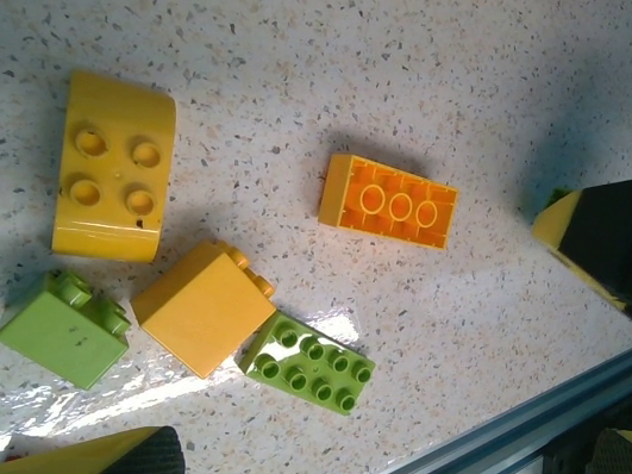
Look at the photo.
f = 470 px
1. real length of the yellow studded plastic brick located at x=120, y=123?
It's 0.059 m long.
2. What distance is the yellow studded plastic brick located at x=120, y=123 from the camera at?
Depth: 0.150 m.
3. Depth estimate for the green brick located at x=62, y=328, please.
It's 0.143 m away.
